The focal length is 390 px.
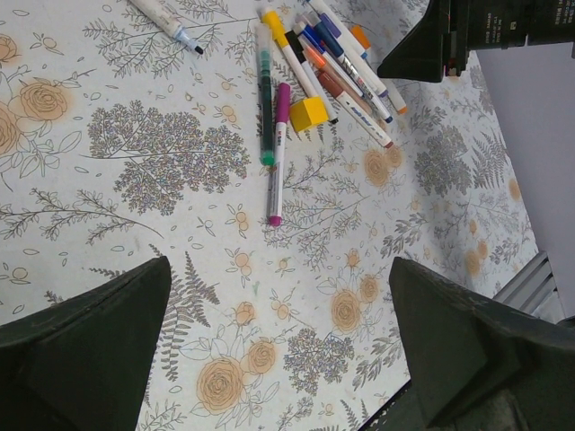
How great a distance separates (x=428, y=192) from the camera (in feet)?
1.678

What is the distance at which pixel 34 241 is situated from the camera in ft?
0.789

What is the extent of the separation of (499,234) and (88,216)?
0.591 meters

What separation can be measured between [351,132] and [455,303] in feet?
1.202

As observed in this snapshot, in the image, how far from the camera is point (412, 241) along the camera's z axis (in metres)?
0.473

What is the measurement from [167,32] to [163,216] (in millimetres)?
154

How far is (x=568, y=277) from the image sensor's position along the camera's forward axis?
694mm

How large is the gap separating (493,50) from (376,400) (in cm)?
62.2

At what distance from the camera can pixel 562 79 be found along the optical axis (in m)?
0.620

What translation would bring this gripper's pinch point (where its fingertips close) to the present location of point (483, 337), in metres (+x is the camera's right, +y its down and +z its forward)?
(0.044, 0.005, -0.068)

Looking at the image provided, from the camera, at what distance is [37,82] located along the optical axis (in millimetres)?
258

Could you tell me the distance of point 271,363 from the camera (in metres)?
0.326

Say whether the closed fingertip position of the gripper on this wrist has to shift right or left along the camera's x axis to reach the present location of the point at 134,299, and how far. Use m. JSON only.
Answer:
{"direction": "left", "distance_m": 0.042}

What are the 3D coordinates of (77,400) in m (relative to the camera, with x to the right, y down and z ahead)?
(-0.046, 0.040, 0.082)

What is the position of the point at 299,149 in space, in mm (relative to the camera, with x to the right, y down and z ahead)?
(12, -66, 389)

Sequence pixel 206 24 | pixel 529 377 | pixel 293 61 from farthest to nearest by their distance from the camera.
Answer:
pixel 293 61
pixel 206 24
pixel 529 377

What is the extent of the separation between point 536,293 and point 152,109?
0.674 m

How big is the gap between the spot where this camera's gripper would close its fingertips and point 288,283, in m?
0.207

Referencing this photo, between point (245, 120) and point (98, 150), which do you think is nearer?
point (98, 150)

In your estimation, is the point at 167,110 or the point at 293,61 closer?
the point at 167,110

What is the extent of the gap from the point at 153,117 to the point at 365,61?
0.293 meters

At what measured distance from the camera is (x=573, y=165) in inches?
25.24

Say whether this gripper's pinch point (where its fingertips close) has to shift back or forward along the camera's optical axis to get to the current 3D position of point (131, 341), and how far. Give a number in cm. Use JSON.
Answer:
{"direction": "back", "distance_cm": 3.8}

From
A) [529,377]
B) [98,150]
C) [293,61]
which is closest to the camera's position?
[529,377]

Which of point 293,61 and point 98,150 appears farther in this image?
point 293,61

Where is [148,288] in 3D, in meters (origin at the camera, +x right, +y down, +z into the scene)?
(-0.045, 0.024, 0.124)

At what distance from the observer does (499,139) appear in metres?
0.675
